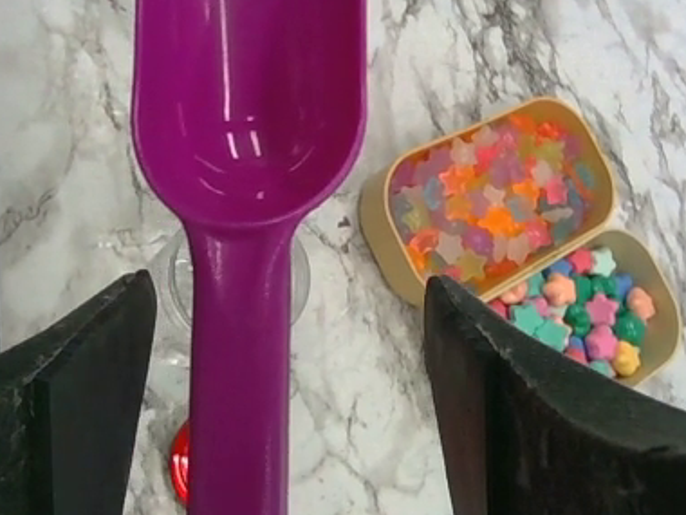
[request] What's the distance from my viewpoint to point (661, 69)? (Unit: centimeters)
[reply] 62.9 cm
[request] What's the distance from my viewpoint to point (625, 327)? (Unit: centimeters)
[reply] 50.6 cm
[request] What's the distance from my viewpoint to point (296, 149)? (Unit: centimeters)
[reply] 18.6 cm
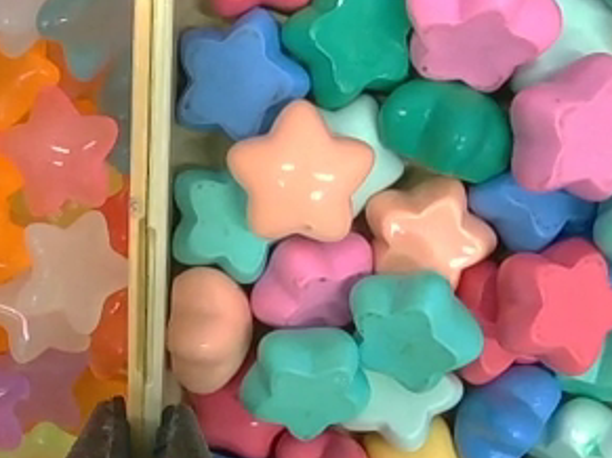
[request] What's the distance from my viewpoint to point (123, 160)? (Unit: centimeters)
[reply] 13.6 cm
[request] What's the distance from my viewpoint to point (257, 267)? (Unit: centimeters)
[reply] 14.7 cm
[request] What's the distance from my viewpoint to point (196, 9)? (Unit: centimeters)
[reply] 14.7 cm
